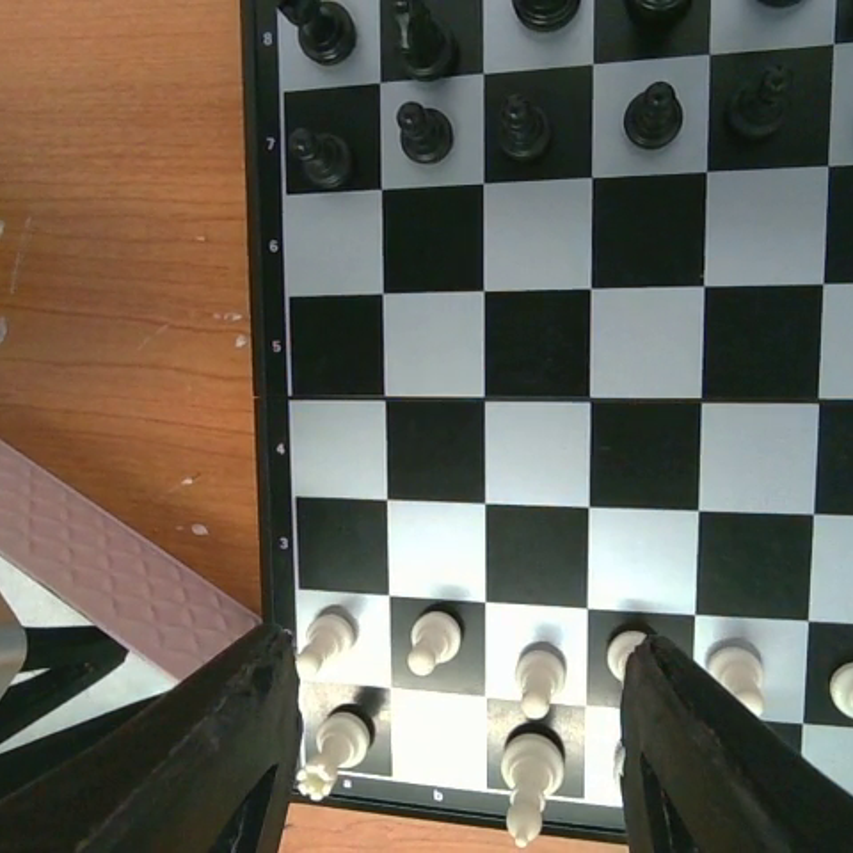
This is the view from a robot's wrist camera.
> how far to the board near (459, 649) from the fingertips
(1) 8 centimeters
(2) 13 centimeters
(2)
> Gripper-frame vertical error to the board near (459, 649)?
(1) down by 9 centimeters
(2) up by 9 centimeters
(1)
